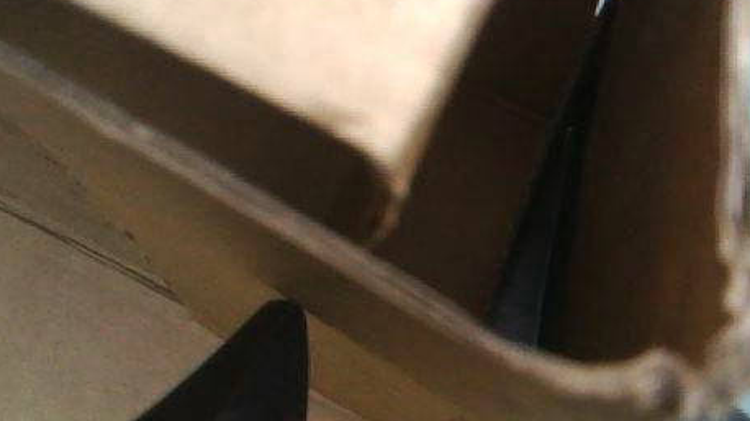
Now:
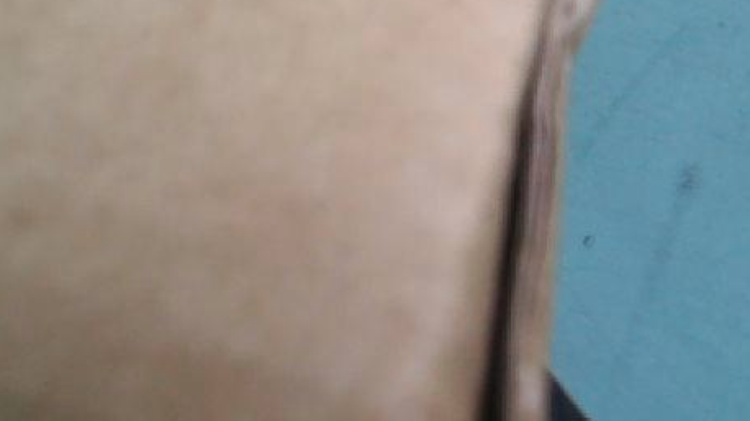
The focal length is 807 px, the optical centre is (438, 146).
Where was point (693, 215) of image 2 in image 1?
out of view
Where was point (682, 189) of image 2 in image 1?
out of view
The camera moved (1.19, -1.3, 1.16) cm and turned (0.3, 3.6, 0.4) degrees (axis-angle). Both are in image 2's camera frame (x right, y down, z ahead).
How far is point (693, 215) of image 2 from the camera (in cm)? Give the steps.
In image 1: out of view, so can't triangulate
Estimated depth: about 23.7 cm
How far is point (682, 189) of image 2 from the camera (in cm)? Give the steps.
In image 1: out of view, so can't triangulate
Estimated depth: about 24.0 cm
